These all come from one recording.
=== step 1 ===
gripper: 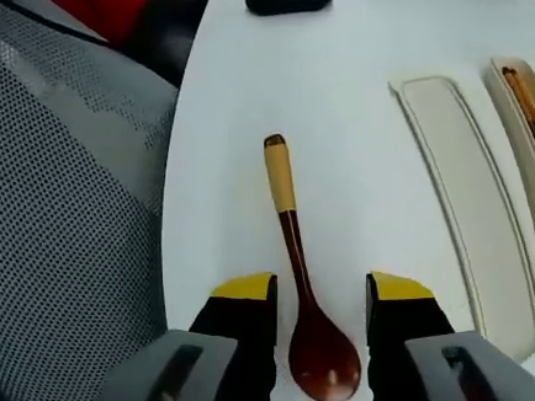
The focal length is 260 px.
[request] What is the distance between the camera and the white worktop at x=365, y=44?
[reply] 7.4 inches.
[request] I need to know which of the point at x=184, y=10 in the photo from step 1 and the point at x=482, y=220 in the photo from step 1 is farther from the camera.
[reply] The point at x=184, y=10 in the photo from step 1.
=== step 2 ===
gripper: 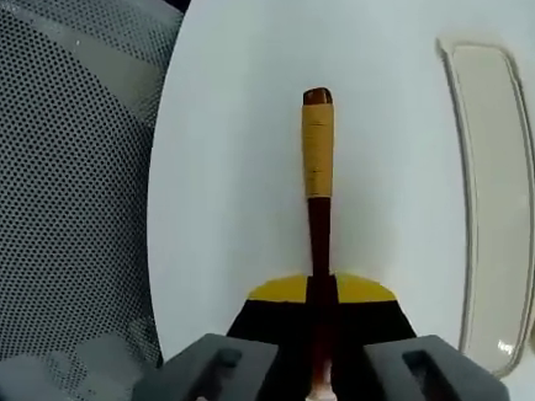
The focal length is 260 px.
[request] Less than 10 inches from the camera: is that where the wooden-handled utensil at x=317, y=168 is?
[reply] Yes.
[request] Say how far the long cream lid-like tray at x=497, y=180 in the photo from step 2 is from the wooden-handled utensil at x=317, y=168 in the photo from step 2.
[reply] 4.1 inches.
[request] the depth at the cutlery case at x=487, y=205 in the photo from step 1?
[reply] 5.1 inches.
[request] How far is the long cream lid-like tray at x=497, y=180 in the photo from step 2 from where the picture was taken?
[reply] 4.1 inches.
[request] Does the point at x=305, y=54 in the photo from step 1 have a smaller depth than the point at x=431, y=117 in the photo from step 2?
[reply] No.
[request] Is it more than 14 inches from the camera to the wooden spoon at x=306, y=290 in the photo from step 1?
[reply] No.
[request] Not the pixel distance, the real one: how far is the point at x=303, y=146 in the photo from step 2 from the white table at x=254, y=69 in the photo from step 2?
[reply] 2.3 inches.
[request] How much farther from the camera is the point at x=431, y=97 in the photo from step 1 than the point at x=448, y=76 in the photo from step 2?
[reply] 1.9 inches.
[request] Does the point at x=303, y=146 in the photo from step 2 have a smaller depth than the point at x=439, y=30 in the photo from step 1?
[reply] Yes.
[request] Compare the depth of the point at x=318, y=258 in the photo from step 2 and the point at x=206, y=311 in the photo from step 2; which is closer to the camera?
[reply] The point at x=318, y=258 in the photo from step 2.
